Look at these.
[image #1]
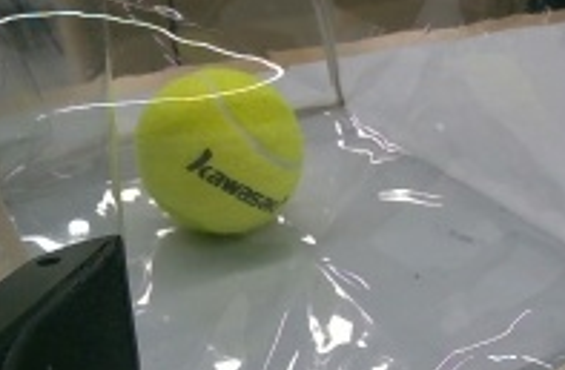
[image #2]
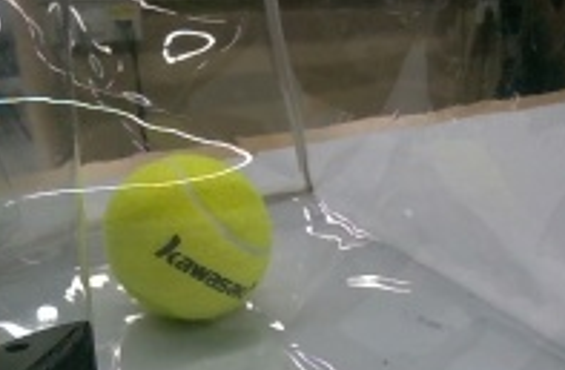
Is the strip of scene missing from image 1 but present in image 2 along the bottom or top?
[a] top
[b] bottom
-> a
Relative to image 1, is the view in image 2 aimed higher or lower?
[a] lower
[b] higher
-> b
